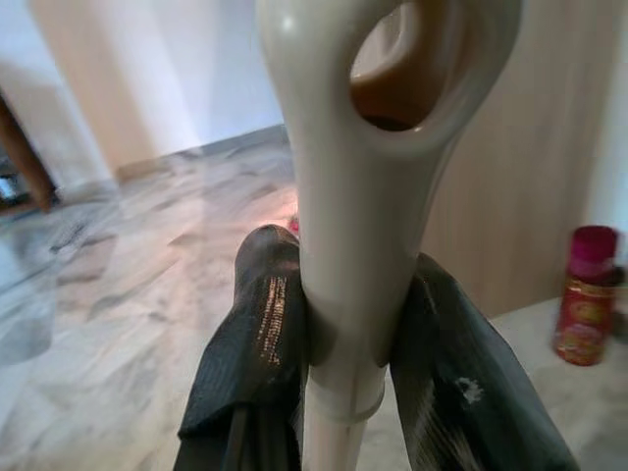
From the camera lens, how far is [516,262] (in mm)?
968

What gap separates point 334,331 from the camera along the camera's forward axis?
73 millimetres

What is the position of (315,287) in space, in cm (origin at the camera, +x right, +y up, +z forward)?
(0.0, -1.0, 7.1)

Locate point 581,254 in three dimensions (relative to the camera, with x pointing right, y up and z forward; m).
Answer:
(0.530, -0.044, 0.791)

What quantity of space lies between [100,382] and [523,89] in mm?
1277

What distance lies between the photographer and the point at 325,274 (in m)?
0.068

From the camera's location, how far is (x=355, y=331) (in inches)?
2.90

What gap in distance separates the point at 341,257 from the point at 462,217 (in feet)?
2.842

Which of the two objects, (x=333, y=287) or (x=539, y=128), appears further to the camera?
(x=539, y=128)

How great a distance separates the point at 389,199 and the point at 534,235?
1.017m

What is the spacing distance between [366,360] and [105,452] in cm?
106.7

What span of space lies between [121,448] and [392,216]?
1080 mm

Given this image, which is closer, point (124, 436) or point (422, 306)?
point (422, 306)

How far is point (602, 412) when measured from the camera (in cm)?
80.4

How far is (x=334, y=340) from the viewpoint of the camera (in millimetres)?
74

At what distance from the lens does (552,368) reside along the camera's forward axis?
893 millimetres

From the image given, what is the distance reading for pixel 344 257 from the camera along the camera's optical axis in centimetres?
6.4

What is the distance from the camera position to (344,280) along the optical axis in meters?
0.067

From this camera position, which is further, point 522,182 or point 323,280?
point 522,182

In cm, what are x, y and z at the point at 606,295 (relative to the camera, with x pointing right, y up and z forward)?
(58.8, -12.8, 79.9)

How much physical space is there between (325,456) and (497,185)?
0.844 m
